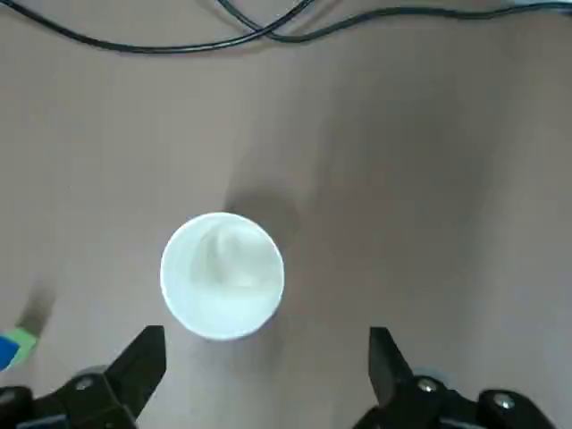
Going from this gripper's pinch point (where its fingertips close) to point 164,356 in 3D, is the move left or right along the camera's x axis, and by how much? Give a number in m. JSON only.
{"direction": "left", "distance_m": 0.042}

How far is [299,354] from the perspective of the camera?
0.259 metres

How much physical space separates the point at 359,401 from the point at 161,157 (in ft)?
0.778

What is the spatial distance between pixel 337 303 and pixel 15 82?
0.957 ft

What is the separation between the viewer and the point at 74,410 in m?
0.082

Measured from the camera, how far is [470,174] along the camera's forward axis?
26.1cm

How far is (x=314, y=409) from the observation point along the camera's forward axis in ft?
0.851

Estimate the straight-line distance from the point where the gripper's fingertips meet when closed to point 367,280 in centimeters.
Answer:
12.3

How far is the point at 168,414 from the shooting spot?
0.261 m

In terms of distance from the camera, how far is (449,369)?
0.261m

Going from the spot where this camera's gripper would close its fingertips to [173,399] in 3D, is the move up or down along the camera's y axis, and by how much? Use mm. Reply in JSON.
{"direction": "down", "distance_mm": 86}

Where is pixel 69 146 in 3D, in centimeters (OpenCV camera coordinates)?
(-16.3, -5.5, 25.7)

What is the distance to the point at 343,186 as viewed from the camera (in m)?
0.261

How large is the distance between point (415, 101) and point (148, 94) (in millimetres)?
201

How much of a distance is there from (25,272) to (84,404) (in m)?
0.225

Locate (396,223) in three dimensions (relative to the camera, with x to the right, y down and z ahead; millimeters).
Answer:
(81, 3, 259)

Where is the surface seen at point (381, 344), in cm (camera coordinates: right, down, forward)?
(3.3, 4.4, 12.2)

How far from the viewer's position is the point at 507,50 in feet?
0.854

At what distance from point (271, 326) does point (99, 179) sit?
0.557 ft

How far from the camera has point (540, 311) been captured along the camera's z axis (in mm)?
261

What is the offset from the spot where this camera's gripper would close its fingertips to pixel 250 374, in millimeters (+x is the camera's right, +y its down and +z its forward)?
(-19, 65, 103)
